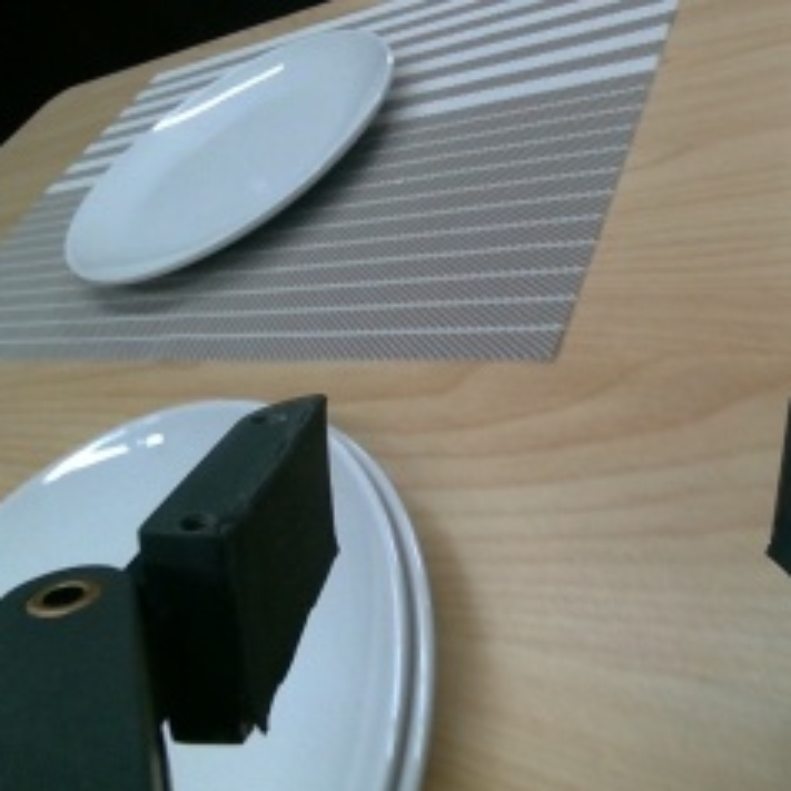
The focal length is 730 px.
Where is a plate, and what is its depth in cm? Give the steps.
Location: (255, 138)
Edges: (75, 273), (382, 43)
Span in pixels = √((382 − 75)² + (273 − 43)²) = 384 px
Real span ≈ 19.5 cm
Depth = focal length × real span / span in pixels = 730 × 19.5 / 384 = 37.1 cm
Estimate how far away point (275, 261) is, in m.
0.32
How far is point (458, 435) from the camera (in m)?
0.22
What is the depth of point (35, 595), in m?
0.07
